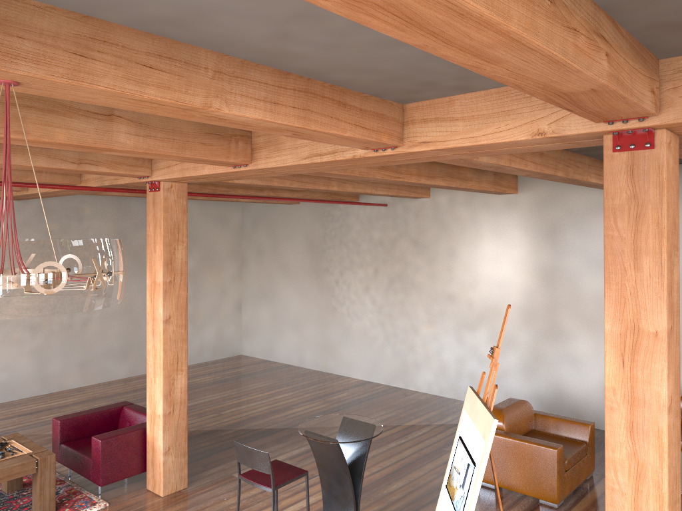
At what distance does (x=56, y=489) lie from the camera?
5.88 meters

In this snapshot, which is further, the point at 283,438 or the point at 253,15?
the point at 283,438

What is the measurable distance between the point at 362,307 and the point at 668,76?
7.92 metres

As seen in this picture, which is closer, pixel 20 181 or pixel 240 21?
pixel 240 21

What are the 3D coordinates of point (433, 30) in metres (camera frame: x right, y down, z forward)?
(0.25, -0.54, 1.60)

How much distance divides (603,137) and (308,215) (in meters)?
8.38

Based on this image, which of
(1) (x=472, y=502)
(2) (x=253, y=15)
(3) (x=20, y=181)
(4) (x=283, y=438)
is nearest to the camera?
(2) (x=253, y=15)

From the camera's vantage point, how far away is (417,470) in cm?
639

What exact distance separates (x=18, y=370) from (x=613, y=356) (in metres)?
8.97

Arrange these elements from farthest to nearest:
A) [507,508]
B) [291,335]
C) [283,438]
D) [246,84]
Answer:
[291,335] → [283,438] → [507,508] → [246,84]

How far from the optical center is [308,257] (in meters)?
11.2

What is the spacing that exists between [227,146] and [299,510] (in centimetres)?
342

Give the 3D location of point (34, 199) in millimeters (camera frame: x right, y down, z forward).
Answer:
(-4837, -459, 9326)

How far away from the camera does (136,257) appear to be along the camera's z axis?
1065 cm

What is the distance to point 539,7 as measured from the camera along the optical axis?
67.6 inches

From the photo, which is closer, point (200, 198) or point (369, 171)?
point (369, 171)

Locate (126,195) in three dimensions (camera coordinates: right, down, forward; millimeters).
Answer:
(-3159, -477, 8705)

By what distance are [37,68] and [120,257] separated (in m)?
0.72

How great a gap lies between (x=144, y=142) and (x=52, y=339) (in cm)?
687

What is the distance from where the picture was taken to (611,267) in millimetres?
3032

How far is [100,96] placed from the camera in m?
2.37

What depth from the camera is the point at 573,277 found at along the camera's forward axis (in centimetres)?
793

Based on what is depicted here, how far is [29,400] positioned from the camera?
9.09m
